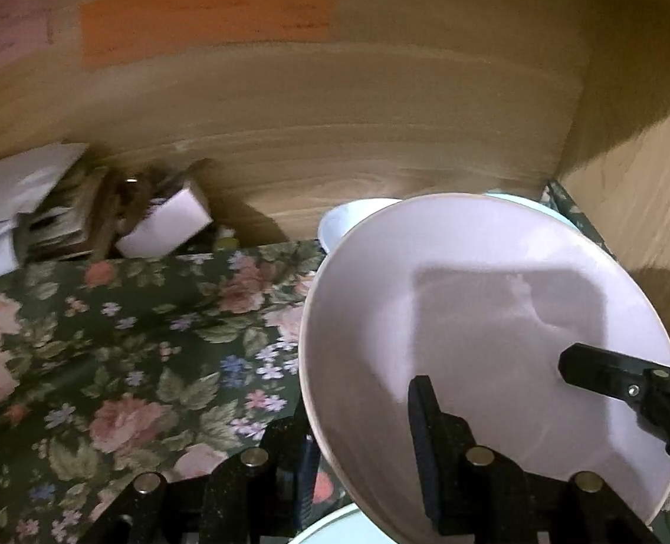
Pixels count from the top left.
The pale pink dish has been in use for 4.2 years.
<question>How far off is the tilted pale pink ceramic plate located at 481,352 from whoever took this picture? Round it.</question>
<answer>15 cm</answer>
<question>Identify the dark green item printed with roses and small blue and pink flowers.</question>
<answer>It is a floral cloth or covering spread over the surface.</answer>
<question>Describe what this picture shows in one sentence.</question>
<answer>Black robotic grippers are around a tilted pale pink dish above a dark green floral cloth, with other pale dishes partly hidden behind and below it and a wooden panel in the background.</answer>
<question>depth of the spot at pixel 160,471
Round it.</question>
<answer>19 cm</answer>
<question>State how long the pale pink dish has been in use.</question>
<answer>The pale pink dish has been in use for 4.2 years.</answer>
